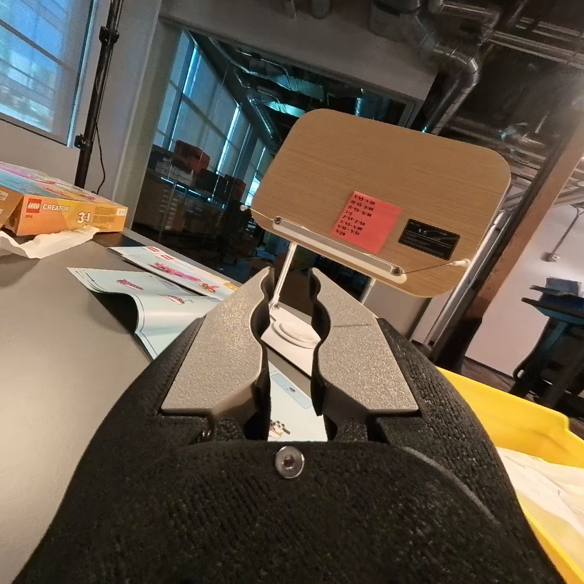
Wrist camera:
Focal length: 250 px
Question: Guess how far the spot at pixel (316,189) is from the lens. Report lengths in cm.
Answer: 39.6 cm

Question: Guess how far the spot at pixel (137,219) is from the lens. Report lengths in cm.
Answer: 345.6 cm

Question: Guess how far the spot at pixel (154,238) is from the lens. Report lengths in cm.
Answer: 349.8 cm

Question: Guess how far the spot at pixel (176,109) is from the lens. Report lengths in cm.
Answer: 377.0 cm

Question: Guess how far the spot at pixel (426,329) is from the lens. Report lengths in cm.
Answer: 387.2 cm

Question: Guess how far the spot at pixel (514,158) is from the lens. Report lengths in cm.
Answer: 279.3 cm

